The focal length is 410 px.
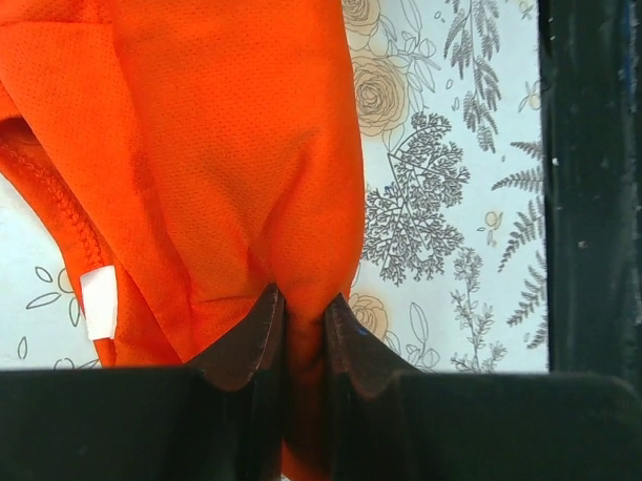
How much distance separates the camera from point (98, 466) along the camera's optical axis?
2.8 centimetres

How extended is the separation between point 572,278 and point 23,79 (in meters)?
0.27

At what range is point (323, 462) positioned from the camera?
0.11 metres

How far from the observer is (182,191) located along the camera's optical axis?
0.406 feet

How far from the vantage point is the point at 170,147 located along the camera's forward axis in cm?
12.2

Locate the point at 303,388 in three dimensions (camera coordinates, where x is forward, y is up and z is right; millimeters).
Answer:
(112, -41, -5)

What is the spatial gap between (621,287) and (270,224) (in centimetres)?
24.0

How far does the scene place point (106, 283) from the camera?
5.42 inches

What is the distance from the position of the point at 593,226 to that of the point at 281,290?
213 mm

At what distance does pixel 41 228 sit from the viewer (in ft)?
0.46

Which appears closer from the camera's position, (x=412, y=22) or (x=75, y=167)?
(x=75, y=167)

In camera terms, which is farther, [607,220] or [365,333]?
[607,220]

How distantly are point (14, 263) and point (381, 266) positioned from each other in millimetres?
145

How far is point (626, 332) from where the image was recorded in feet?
0.83

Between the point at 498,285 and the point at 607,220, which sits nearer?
the point at 498,285

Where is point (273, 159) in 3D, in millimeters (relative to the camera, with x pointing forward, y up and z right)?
(117, 23, -13)

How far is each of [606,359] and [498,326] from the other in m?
0.09

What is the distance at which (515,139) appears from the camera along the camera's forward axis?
22.4 cm

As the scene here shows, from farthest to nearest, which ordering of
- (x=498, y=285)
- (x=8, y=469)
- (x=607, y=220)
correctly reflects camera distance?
(x=607, y=220)
(x=498, y=285)
(x=8, y=469)

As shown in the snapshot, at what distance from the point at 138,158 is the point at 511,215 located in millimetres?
184

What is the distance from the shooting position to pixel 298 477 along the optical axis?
0.11m

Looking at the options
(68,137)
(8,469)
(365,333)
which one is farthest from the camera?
(68,137)

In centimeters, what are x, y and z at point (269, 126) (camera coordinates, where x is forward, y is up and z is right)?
(11.5, 3.2, -1.4)
